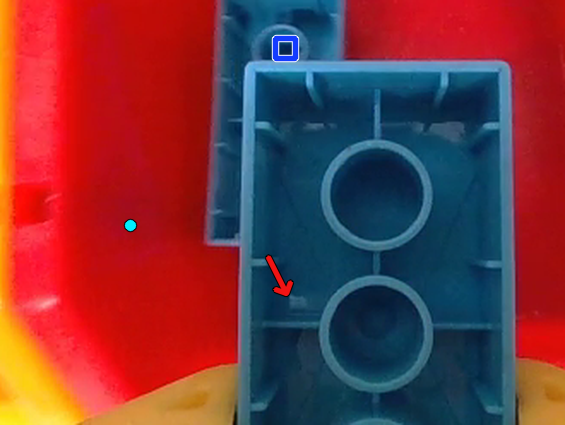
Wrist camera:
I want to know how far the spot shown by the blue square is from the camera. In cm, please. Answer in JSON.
{"estimate_cm": 16}
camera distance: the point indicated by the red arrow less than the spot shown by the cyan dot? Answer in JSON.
{"estimate": true}
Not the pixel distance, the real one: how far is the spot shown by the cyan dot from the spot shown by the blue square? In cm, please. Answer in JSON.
{"estimate_cm": 6}
